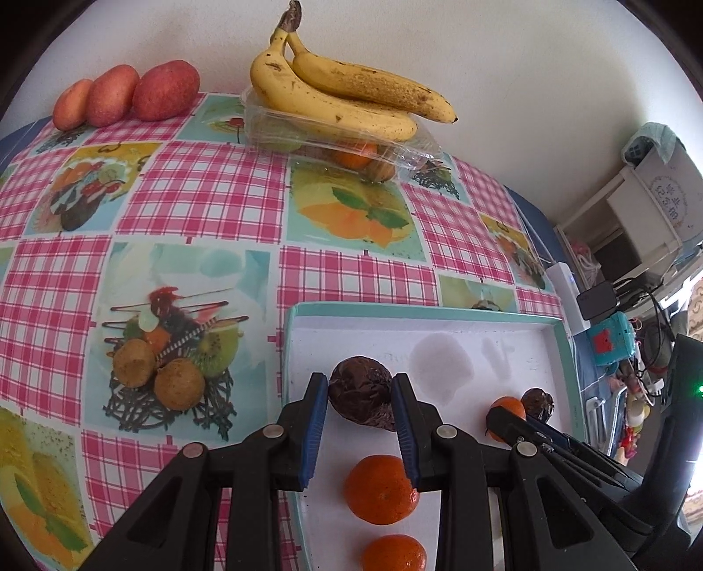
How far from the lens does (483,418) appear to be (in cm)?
18.2

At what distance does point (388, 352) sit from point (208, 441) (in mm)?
121

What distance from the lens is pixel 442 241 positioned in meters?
0.24

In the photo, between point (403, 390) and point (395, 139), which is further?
point (395, 139)

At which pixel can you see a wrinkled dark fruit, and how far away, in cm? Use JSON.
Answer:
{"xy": [362, 388], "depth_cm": 11.9}

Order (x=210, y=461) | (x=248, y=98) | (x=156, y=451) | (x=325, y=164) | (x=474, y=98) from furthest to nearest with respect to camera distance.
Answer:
1. (x=474, y=98)
2. (x=325, y=164)
3. (x=248, y=98)
4. (x=156, y=451)
5. (x=210, y=461)

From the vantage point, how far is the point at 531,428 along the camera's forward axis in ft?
0.42

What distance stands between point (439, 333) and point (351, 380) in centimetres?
10.1

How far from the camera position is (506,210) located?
0.37m

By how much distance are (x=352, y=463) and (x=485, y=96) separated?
0.47 m

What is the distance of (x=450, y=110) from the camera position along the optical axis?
215mm

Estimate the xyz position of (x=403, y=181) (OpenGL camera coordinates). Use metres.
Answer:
(0.053, 0.142, -0.273)

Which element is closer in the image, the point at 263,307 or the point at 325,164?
the point at 263,307

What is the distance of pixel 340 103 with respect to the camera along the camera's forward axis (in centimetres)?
17.3

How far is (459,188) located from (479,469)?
0.36m

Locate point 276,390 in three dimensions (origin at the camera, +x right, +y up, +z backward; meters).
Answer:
(-0.044, -0.044, -0.139)

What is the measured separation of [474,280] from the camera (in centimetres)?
23.6

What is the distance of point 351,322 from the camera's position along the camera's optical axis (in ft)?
0.52
